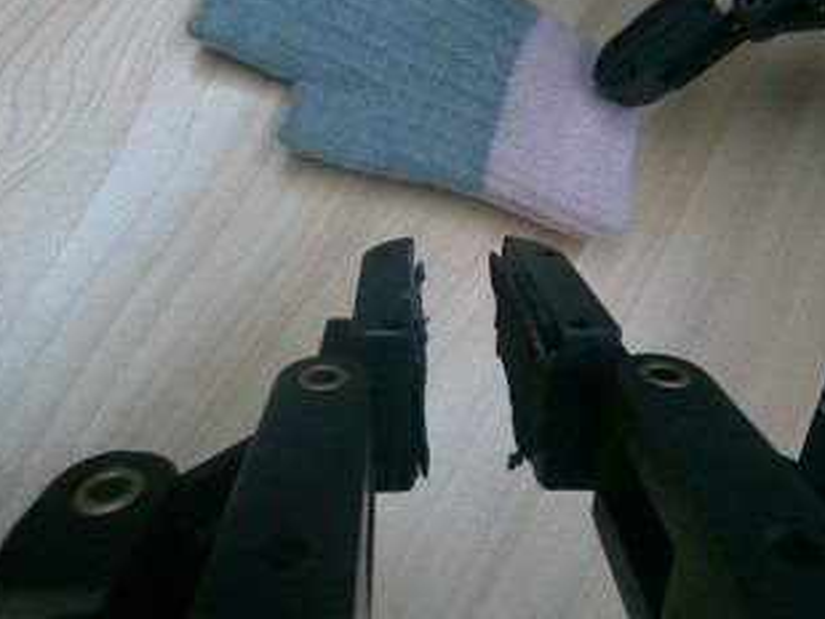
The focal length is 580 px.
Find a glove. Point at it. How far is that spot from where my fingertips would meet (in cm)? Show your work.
Where the fingertips would meet: at (468, 337), depth ≈ 11.4 cm
Glove: at (428, 78), depth ≈ 19.8 cm
Ahead = object depth − fingertip depth = 19.8 − 11.4 = 8.4 cm
Right of the fingertips ≈ -0.7 cm
Down from the fingertips ≈ -8.3 cm
Distance = √(ahead² + right² + down²) = √(8.4² + (-0.7)² + (-8.3)²) = 11.8 cm
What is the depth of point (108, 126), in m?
0.173
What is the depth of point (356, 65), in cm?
19.1
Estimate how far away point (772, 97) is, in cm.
25.3
